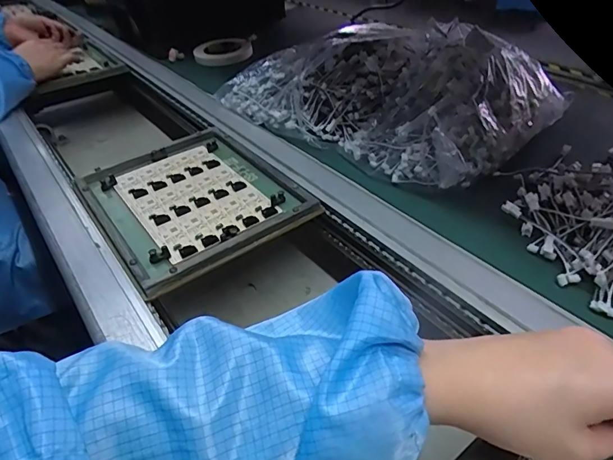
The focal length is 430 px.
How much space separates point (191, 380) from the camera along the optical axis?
23.5cm

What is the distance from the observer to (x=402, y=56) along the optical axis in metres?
0.626

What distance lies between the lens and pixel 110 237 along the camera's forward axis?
1.455 feet

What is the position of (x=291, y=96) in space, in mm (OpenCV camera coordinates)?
(-22, -192, 622)

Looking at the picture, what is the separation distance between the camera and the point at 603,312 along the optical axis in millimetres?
346

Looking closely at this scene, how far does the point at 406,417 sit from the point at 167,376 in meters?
0.124

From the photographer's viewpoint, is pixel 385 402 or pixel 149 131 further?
pixel 149 131

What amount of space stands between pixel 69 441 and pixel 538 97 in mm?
553

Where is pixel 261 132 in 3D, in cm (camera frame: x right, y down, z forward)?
(-6.7, -14.6, 65.0)

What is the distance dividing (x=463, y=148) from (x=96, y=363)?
1.348ft

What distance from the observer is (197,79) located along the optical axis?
94.0 cm

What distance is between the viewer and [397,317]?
0.232m

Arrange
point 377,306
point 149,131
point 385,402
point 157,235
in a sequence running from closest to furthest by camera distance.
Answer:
1. point 385,402
2. point 377,306
3. point 157,235
4. point 149,131

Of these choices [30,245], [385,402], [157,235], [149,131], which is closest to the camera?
[385,402]

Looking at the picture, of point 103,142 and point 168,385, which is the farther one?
point 103,142

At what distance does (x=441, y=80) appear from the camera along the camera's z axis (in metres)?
0.503

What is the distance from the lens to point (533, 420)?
0.220 metres

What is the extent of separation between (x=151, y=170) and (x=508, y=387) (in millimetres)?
479

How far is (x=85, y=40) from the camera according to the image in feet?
3.287

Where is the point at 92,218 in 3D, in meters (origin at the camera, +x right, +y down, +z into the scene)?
(-0.237, -0.013, 0.482)

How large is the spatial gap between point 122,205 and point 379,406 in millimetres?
403

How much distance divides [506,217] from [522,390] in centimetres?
26.5
